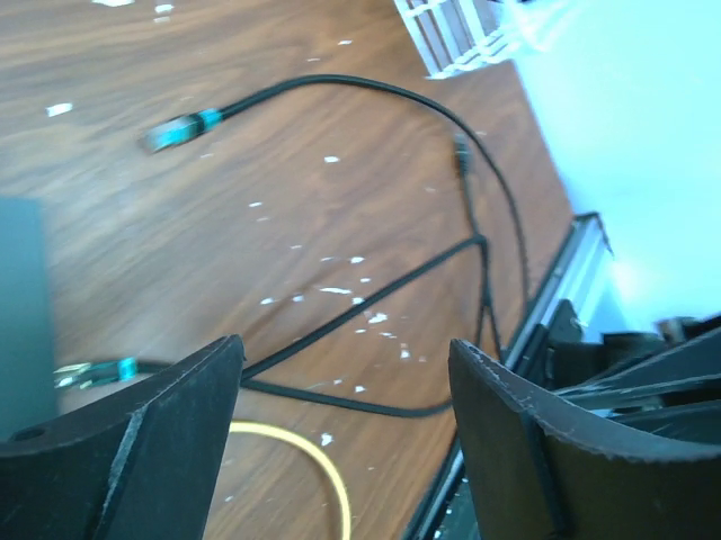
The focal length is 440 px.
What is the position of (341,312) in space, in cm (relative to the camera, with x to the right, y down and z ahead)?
(-2.0, 3.1, 34.9)

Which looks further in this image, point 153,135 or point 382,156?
point 382,156

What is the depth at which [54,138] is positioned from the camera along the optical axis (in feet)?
0.751

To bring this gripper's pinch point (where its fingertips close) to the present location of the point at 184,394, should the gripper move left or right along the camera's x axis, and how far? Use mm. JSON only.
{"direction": "left", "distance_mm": 34}

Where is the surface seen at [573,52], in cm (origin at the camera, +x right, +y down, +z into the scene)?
(28.3, -30.4, 59.7)

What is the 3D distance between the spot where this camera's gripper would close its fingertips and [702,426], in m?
0.134

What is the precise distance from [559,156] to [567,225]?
0.379ft

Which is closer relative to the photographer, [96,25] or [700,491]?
[700,491]

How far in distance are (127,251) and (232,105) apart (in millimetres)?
121

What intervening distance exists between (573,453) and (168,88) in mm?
295

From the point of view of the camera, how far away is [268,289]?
307 mm

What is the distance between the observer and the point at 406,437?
38.8 centimetres

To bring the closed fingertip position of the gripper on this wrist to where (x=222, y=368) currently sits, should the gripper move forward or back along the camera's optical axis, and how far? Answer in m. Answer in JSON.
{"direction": "back", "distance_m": 0.019}

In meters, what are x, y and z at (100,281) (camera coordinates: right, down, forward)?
(-0.146, 0.005, 0.238)

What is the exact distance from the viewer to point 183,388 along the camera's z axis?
0.331 ft

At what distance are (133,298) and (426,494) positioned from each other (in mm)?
304

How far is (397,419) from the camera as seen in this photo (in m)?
0.382

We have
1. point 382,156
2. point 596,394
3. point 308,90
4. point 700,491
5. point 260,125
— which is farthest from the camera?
point 382,156

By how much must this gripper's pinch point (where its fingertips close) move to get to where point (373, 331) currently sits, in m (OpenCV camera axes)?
(0.013, 0.024, 0.222)

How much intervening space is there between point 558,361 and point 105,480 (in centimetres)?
54.0

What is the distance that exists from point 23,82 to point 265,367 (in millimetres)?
207

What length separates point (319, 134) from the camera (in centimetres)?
34.8

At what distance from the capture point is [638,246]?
709 mm

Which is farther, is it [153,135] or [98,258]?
[153,135]

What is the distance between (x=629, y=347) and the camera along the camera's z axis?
45.2 centimetres

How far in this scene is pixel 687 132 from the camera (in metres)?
0.578

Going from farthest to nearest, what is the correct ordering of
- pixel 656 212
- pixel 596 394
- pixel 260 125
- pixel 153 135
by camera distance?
1. pixel 656 212
2. pixel 260 125
3. pixel 153 135
4. pixel 596 394
